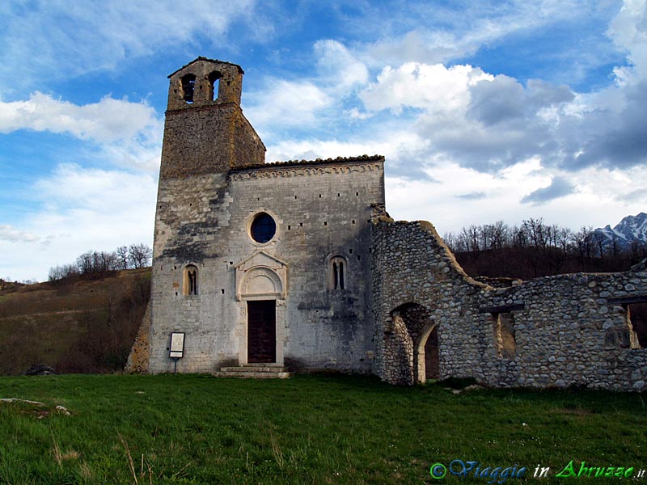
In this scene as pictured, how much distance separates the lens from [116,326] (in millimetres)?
41906

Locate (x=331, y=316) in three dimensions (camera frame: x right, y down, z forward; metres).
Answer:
(0.28, 2.68, 17.64)

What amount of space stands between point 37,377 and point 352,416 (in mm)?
12871

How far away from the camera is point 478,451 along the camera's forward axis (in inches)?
277

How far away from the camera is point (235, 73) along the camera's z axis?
68.3ft

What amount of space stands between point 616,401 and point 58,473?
969 centimetres

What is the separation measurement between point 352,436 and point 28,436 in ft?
15.7

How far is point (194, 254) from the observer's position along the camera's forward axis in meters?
19.3

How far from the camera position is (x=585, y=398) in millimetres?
10086

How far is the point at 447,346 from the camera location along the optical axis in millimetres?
13594

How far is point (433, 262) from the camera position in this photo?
14516 mm

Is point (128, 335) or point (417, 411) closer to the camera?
point (417, 411)

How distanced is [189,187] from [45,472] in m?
15.4

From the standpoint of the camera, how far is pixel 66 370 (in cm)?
3328

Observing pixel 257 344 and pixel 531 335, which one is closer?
pixel 531 335

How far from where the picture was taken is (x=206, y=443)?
7434mm

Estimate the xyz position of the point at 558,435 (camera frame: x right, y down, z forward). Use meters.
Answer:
(3.73, 3.06, 7.71)

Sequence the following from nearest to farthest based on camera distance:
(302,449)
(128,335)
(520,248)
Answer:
(302,449) → (128,335) → (520,248)

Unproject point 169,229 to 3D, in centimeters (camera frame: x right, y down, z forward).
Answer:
(-629, -54, 1986)

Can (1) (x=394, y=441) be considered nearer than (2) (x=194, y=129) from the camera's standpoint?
Yes

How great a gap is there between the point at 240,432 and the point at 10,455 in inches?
133

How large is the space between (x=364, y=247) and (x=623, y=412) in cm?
1043

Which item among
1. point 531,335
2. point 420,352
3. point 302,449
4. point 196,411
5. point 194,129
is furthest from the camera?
point 194,129
